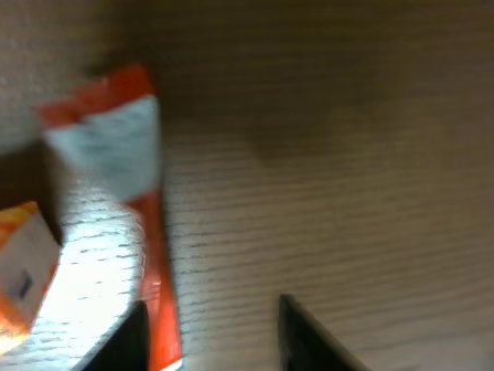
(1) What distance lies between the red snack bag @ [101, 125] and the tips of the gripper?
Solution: 7.3 centimeters.
